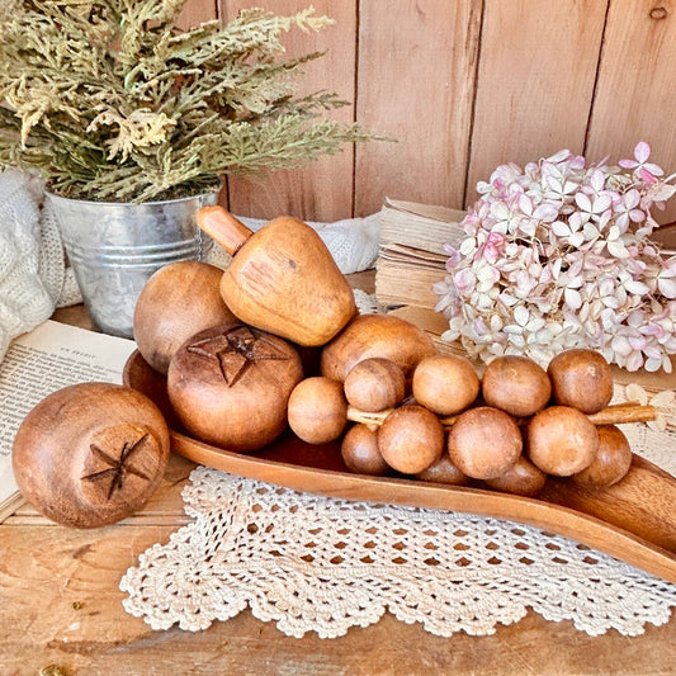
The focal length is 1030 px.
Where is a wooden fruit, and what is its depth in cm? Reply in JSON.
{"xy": [280, 278], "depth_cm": 58.9}
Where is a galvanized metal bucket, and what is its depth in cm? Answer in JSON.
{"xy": [126, 249], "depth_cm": 73.2}
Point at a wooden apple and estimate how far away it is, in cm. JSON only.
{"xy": [90, 454], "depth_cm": 53.3}
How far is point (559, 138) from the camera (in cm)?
97.5
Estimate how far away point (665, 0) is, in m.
0.907
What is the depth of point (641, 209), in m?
0.725
